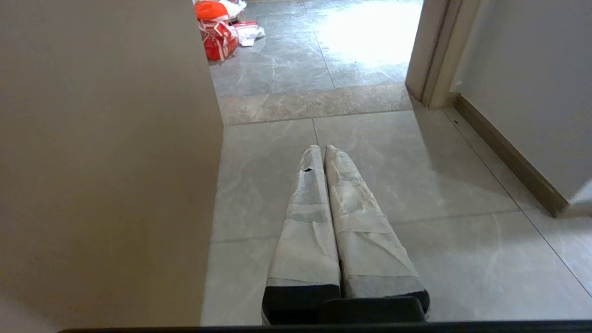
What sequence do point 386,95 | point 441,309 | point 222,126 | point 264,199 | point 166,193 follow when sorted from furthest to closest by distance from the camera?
point 386,95
point 222,126
point 264,199
point 441,309
point 166,193

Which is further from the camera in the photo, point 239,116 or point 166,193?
point 239,116

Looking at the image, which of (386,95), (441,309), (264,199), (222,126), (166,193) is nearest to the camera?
(166,193)

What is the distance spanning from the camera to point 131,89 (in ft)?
1.650

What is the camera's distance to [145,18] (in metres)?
0.593

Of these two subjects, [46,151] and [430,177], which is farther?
[430,177]

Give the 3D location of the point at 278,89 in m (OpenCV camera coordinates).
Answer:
(-0.088, -0.426, 1.546)

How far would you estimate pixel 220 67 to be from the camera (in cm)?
175.0

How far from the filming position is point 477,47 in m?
1.183

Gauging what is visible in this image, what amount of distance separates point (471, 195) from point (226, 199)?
32.61 inches

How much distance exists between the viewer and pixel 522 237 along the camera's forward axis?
88.8 cm

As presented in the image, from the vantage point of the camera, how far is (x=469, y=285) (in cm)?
79.4

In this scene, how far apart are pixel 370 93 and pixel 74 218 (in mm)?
1378

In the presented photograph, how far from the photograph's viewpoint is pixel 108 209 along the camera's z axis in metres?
0.404

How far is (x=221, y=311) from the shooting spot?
0.767 m

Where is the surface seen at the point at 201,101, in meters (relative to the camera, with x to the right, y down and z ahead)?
(-0.313, -0.237, 1.003)

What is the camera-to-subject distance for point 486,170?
3.567ft

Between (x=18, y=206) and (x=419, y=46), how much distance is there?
147.4cm

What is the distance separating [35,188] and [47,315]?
123mm

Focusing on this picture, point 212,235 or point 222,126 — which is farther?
point 222,126

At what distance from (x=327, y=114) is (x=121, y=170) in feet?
3.434

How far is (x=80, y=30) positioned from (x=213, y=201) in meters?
0.685

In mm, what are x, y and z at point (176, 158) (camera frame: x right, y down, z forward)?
(-274, -31, 692)
